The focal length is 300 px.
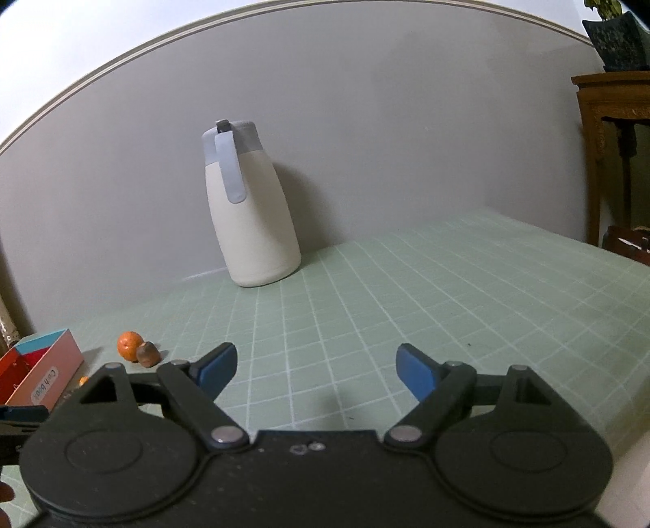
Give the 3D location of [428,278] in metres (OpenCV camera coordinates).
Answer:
(0.142, 0.003, 0.374)

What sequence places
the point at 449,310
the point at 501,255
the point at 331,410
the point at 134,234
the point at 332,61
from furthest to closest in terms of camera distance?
the point at 134,234
the point at 332,61
the point at 501,255
the point at 449,310
the point at 331,410

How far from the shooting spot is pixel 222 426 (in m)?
0.06

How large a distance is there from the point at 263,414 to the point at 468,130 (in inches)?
26.41

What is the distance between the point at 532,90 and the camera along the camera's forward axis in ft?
1.74

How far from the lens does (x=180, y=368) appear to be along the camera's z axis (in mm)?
95

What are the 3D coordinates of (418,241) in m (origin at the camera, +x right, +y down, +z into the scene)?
(0.176, -0.062, 0.510)

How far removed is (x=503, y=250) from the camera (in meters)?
0.39

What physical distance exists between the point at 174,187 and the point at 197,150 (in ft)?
0.28

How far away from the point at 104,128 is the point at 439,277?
2.336 feet

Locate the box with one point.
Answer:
(45, 371)

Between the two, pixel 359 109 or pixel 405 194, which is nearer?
pixel 359 109

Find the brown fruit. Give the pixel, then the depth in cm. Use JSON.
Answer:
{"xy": [147, 353], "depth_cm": 31.9}

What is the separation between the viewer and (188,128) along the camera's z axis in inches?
20.13

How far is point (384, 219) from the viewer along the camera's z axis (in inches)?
23.96

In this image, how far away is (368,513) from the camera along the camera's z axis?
0.04m

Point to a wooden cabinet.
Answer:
(592, 142)

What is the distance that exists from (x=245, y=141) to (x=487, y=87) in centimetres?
57.5

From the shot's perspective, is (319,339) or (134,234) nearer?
(319,339)

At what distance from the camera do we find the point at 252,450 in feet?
0.17
